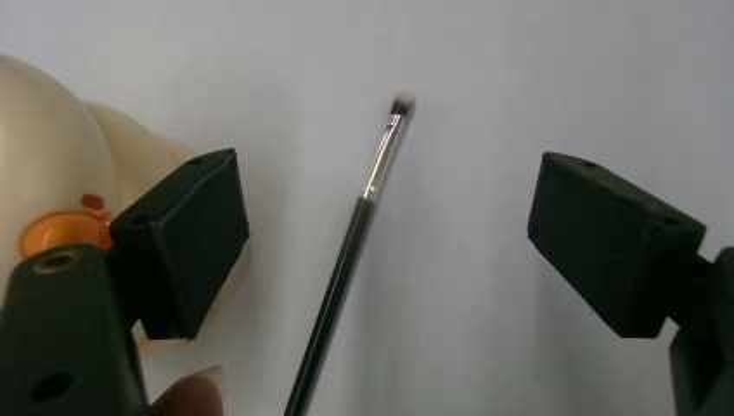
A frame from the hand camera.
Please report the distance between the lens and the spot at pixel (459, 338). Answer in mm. I'd say 153 mm.
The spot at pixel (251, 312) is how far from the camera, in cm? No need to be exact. Roughly 17 cm from the viewpoint.
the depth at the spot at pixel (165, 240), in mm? It's 69 mm away.
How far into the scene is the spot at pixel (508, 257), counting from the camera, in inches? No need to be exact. 6 in, roughly.
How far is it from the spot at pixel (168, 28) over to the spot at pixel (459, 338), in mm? Straight line: 224 mm.
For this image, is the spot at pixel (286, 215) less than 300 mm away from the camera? Yes.
